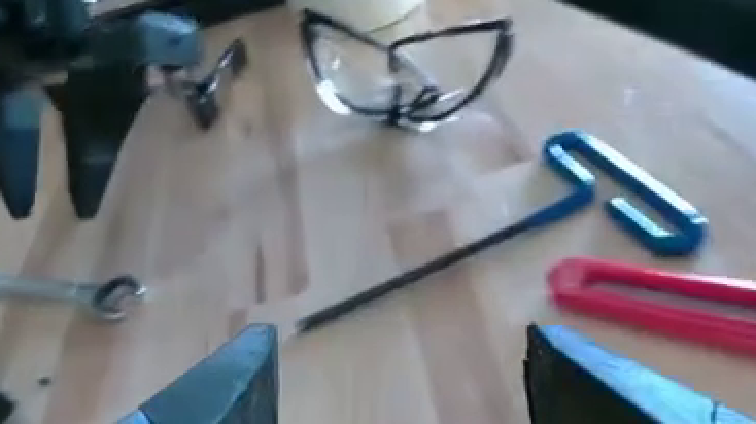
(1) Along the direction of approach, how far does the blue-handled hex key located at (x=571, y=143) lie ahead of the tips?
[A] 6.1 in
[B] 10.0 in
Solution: [B] 10.0 in
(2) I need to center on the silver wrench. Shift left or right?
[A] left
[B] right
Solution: [A] left
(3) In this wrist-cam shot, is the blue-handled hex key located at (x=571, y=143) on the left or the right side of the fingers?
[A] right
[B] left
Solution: [A] right
